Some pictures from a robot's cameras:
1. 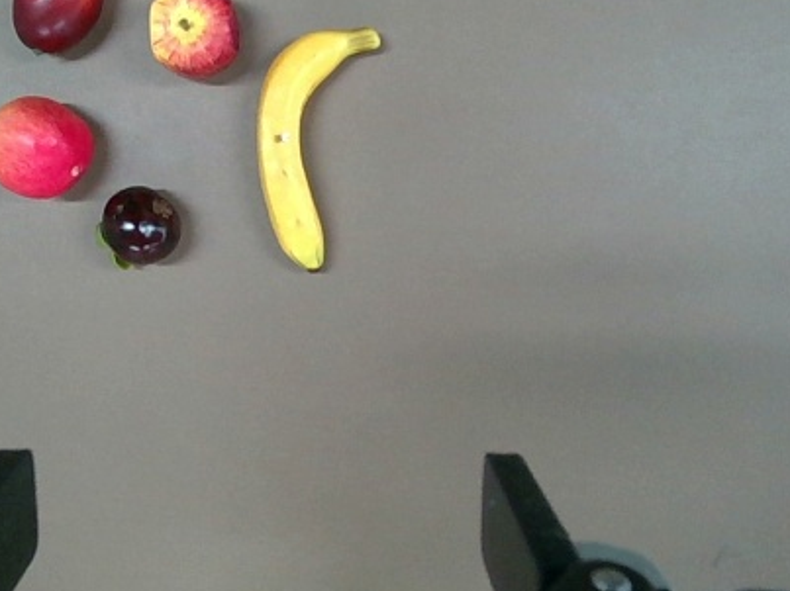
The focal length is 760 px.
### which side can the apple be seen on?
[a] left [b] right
[a]

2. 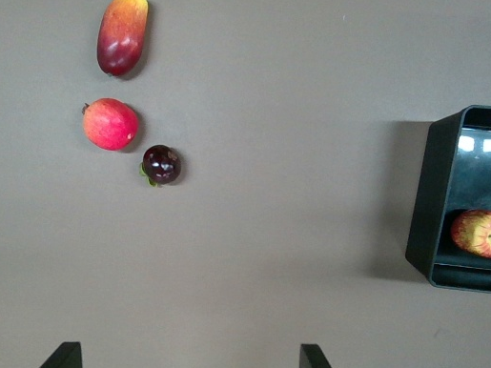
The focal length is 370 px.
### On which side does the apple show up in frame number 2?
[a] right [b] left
[a]

